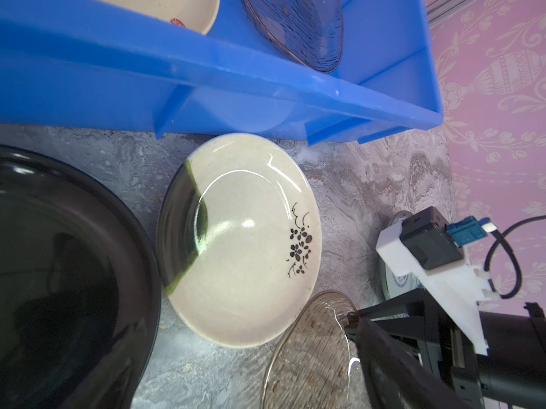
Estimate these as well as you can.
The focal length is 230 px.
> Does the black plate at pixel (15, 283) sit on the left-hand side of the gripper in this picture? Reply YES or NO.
YES.
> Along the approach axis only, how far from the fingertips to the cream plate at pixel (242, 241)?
Something like 9.3 centimetres.
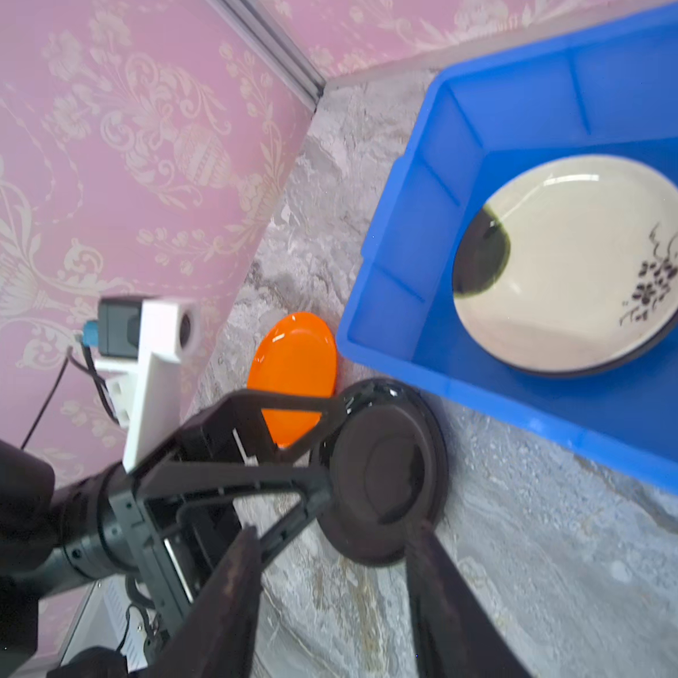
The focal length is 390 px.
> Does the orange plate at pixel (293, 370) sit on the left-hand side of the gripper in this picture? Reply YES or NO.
YES.
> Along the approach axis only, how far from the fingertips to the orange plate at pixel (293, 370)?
Something like 33.1 centimetres.
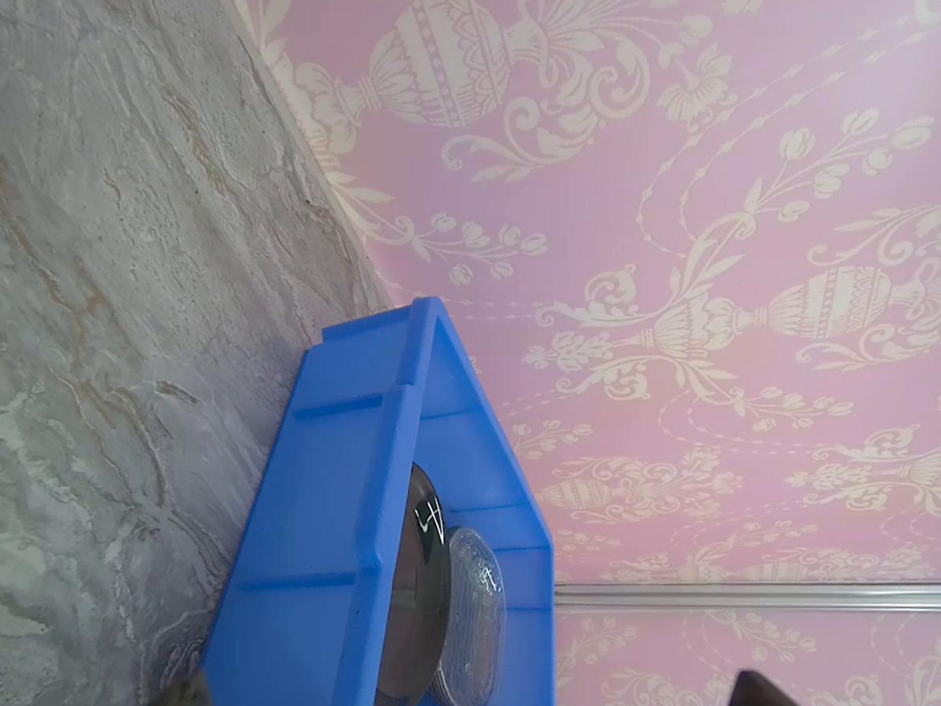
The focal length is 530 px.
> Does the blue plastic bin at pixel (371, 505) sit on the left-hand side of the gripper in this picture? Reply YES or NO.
YES.
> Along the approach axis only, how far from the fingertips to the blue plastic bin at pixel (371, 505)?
Something like 13.1 centimetres.
